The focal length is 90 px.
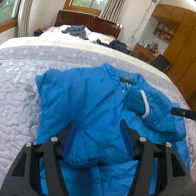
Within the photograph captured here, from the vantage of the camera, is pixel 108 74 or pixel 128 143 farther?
pixel 108 74

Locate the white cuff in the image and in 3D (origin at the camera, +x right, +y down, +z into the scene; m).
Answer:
(146, 104), at (0.117, 0.015, 0.205)

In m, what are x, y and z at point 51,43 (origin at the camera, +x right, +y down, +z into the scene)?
(-0.237, -0.278, 0.367)

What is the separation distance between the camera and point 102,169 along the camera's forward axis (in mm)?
108

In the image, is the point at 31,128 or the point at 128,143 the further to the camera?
the point at 31,128

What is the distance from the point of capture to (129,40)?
2399 millimetres

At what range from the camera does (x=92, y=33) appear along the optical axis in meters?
1.91

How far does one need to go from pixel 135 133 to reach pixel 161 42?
3.33 m

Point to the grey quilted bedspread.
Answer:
(7,98)

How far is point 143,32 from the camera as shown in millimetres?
2155

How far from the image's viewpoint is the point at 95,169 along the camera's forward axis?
107 millimetres

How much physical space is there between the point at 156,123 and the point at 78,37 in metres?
1.96

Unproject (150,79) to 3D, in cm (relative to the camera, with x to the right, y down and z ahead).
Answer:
(28.5, -10.1, 43.7)

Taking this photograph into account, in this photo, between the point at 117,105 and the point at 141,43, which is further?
the point at 141,43

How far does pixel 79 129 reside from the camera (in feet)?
0.48

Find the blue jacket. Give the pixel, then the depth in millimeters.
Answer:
(95, 105), 183 millimeters

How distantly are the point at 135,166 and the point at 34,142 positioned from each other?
0.18 metres

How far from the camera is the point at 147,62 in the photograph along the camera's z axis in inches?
75.93

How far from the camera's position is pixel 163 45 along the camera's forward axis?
2004mm

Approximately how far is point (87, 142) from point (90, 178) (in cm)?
6.1
